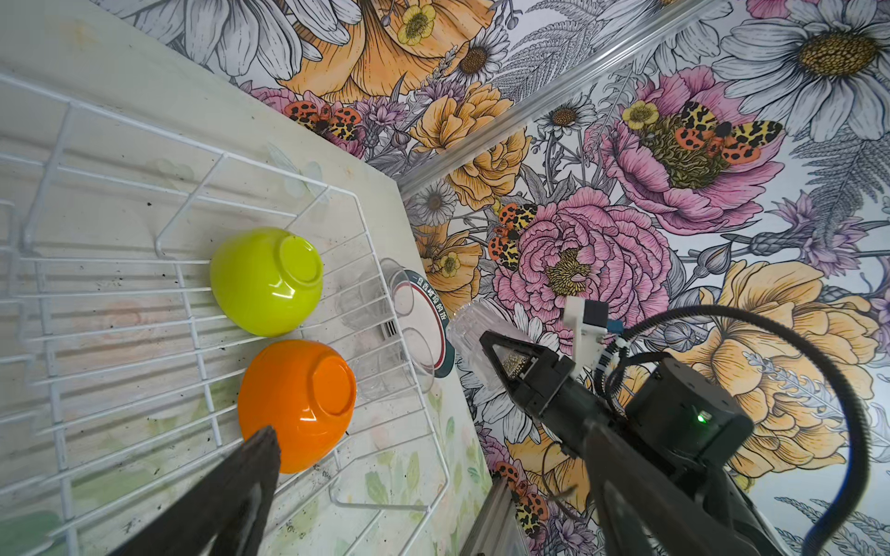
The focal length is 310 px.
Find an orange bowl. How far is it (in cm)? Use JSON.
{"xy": [298, 387], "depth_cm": 27.2}
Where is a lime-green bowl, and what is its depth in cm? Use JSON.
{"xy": [267, 269], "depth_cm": 28.9}
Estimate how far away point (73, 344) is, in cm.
21.7
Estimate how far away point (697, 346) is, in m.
0.595
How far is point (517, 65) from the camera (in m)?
0.632
